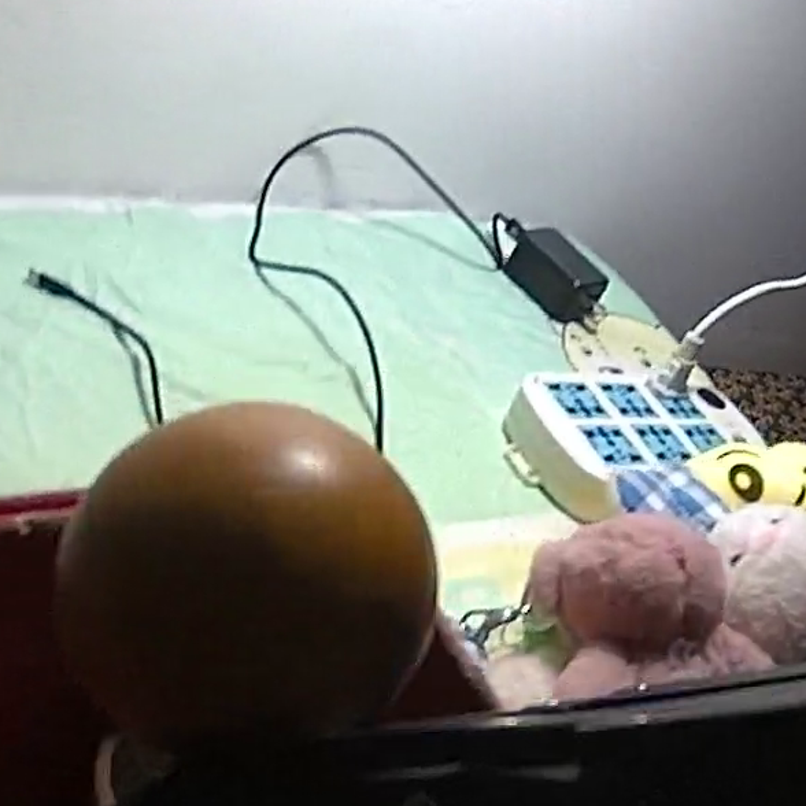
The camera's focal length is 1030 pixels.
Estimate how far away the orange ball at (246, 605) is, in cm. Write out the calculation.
True size ~ 4.0 cm
Edge pixels: (226, 404), (259, 735)
Apparent size = sqrt((259 - 226)**2 + (735 - 404)**2) = 333 px
Distance from the camera = focal length * true size / apparent size = 1030 * 4.0 / 333 = 12.4 cm
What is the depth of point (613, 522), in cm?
35.1
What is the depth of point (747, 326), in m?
1.040
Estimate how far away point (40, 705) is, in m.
0.286
